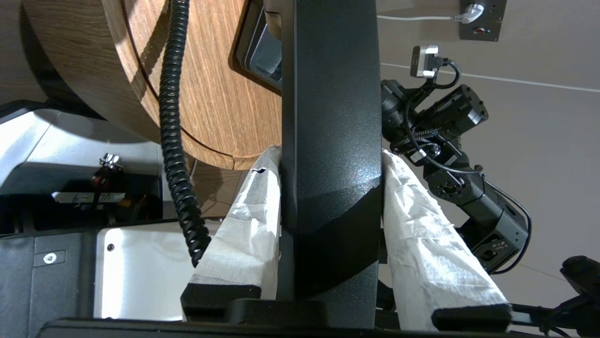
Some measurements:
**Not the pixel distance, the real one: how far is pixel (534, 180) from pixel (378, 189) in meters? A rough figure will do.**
roughly 0.92 meters

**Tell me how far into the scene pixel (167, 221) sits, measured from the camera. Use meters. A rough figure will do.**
roughly 0.49 meters

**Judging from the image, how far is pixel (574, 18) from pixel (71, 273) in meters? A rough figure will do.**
roughly 0.96 meters

